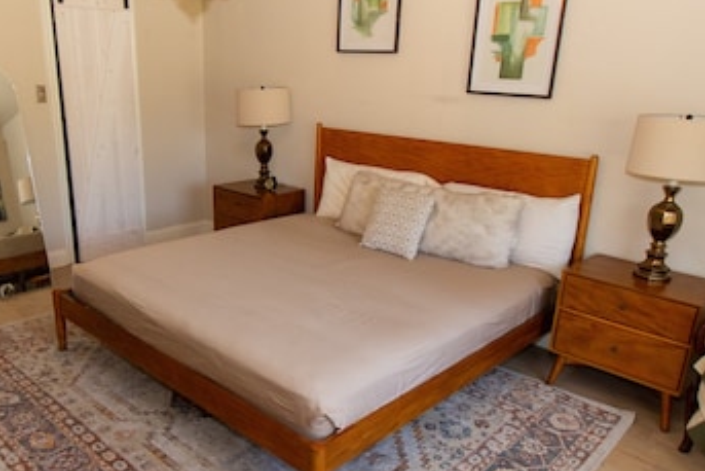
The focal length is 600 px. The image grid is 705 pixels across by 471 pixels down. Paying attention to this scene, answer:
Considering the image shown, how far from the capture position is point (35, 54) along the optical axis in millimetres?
4172

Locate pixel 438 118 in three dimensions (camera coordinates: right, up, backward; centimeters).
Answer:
(52, 73, -388)

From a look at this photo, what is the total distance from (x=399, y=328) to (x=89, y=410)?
58.8 inches

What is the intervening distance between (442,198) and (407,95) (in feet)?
3.05

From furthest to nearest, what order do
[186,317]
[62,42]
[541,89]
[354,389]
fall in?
[62,42]
[541,89]
[186,317]
[354,389]

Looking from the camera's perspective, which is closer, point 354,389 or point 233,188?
point 354,389

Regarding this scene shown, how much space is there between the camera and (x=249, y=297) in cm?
260

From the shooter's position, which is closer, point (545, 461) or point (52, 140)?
point (545, 461)

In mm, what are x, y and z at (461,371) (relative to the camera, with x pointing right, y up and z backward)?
(463, -596, -2627)

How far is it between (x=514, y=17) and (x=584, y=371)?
198 cm

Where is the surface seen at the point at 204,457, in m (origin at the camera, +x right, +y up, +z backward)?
(-0.62, -0.92, -2.37)

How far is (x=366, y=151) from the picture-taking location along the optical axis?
13.7ft

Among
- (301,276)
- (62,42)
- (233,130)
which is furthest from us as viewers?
(233,130)

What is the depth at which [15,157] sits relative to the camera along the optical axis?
4064mm

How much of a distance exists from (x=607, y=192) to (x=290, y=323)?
193cm

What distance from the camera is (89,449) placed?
2.36m

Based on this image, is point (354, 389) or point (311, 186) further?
point (311, 186)

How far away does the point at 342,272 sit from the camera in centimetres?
299

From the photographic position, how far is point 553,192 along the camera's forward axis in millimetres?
3425

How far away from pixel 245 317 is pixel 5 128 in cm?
280

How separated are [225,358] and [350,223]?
1.69 metres

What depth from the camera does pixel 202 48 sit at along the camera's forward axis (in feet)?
17.2

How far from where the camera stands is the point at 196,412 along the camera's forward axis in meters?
2.69
